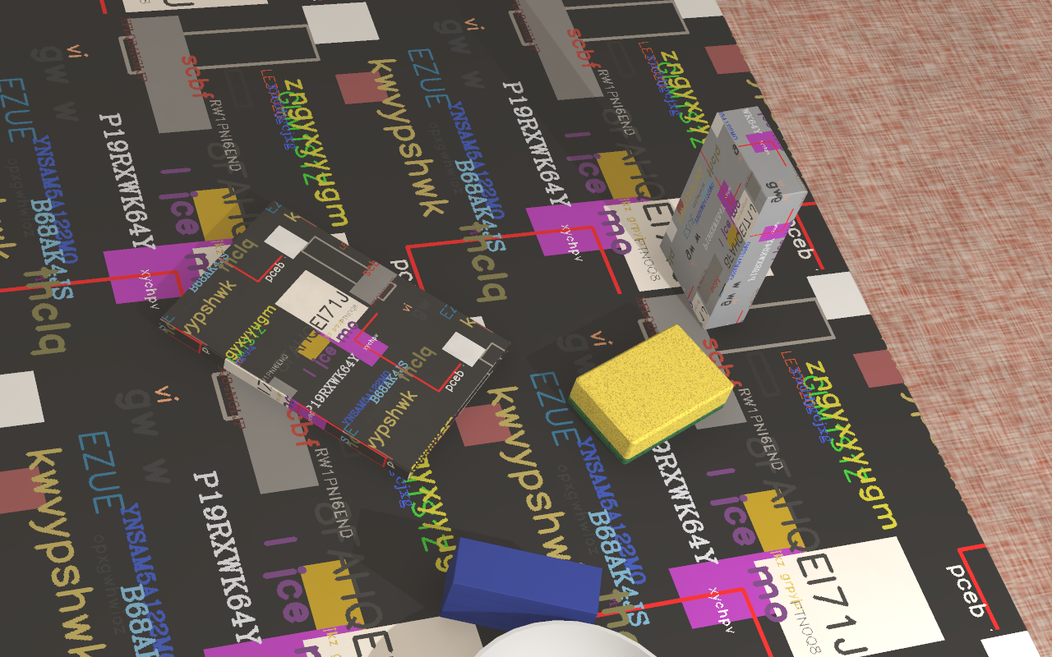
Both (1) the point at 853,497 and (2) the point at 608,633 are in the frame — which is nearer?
(2) the point at 608,633

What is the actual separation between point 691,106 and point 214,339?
521mm

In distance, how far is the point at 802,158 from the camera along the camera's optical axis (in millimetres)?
2766

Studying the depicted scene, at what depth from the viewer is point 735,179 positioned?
1608 mm

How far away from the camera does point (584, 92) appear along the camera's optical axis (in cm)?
183.6

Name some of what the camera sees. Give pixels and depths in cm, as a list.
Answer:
- box (732, 217): 162.3 cm
- block (517, 587): 145.3 cm

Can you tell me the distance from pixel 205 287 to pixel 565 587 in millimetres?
373

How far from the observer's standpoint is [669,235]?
1.724m

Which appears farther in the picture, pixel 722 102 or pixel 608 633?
pixel 722 102

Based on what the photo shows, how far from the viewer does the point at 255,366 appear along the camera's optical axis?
5.126ft

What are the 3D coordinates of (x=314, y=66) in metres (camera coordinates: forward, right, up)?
(1.782, -0.181, 0.225)

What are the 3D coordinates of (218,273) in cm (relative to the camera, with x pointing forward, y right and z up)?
(160.8, -23.8, 4.2)

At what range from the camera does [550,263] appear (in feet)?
5.599

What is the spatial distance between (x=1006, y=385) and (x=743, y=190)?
1.105m

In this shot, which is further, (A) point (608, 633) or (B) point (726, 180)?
(B) point (726, 180)

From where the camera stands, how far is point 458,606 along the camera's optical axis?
4.814 ft

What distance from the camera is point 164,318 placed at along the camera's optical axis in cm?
157.1

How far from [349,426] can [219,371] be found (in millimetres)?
109
